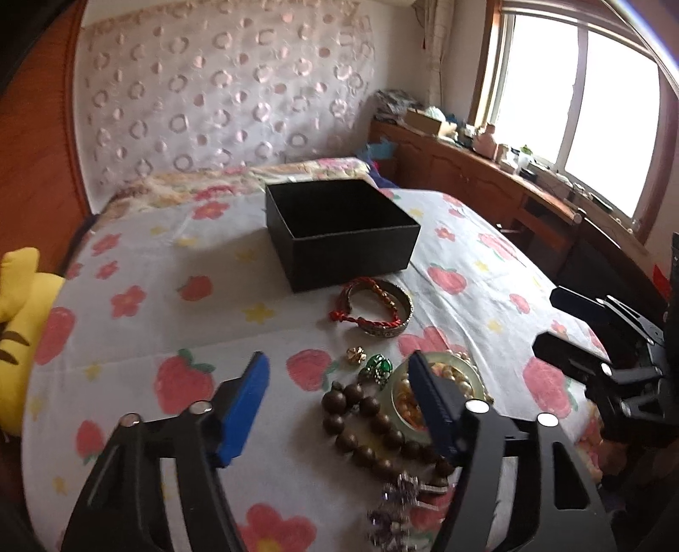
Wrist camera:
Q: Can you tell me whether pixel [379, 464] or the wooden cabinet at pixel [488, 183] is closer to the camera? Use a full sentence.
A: Depth-wise, of pixel [379, 464] and the wooden cabinet at pixel [488, 183], the nearer is pixel [379, 464].
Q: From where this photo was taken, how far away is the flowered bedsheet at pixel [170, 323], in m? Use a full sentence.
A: Relative to the camera, the flowered bedsheet at pixel [170, 323] sits at a depth of 0.187 m.
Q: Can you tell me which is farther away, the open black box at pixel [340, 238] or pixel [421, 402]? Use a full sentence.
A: Given the open black box at pixel [340, 238] and pixel [421, 402], the farther one from the lens is the open black box at pixel [340, 238].
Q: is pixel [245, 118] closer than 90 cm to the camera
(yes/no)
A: no
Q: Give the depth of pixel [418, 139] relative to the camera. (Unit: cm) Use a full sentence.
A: Pixel [418, 139] sits 155.8 cm from the camera.
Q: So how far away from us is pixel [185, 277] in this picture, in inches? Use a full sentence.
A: Pixel [185, 277] lies at roughly 9.0 in from the camera.
